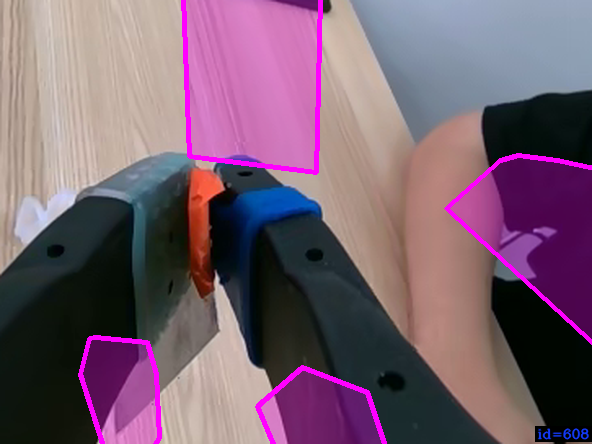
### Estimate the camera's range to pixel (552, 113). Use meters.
0.574 metres

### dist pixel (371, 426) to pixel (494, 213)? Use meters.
0.546 metres

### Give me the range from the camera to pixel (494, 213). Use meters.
0.582 metres

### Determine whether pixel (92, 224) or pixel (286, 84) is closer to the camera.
pixel (92, 224)

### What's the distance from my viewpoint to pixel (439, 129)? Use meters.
0.635 metres

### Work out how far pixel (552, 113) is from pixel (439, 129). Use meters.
0.107 metres

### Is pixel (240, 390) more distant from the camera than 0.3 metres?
yes

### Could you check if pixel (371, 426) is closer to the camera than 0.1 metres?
yes

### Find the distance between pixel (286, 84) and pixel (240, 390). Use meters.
0.322 metres

